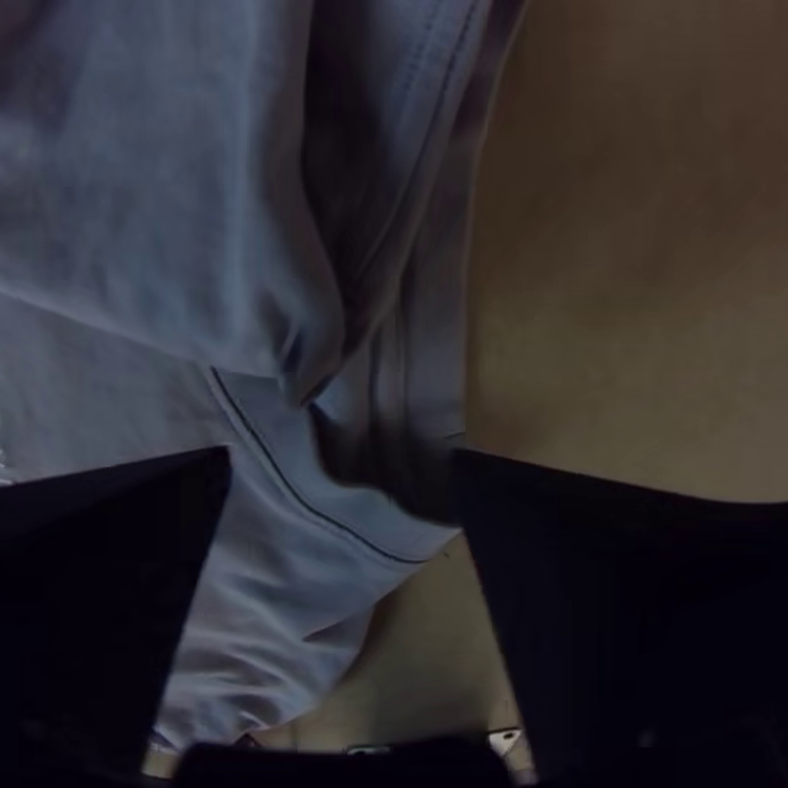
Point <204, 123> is 0.7 in above the table.
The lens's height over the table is 5.3 in.
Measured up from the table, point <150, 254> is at 0.9 in.
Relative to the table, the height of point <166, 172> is 0.7 in.
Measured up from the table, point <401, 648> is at 0.0 in.
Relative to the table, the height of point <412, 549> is 1.0 in.
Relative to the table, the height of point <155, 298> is 1.0 in.
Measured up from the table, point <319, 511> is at 0.8 in.
